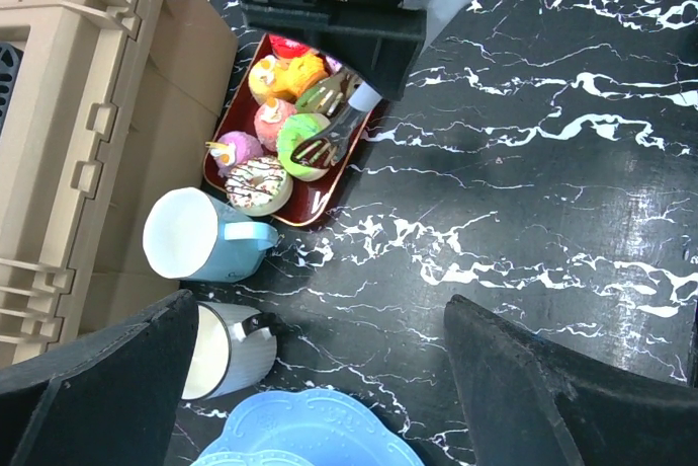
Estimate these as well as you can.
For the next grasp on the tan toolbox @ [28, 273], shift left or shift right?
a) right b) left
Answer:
b
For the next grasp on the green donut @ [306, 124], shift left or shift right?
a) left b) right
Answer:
a
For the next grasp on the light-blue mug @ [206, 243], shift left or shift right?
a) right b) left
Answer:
b
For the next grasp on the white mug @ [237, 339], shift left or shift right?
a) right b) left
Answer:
b
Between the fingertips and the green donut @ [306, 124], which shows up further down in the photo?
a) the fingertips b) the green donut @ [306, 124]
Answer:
a
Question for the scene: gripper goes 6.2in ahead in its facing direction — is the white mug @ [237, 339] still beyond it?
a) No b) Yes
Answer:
a
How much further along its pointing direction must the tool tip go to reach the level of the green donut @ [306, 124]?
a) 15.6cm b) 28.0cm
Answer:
b
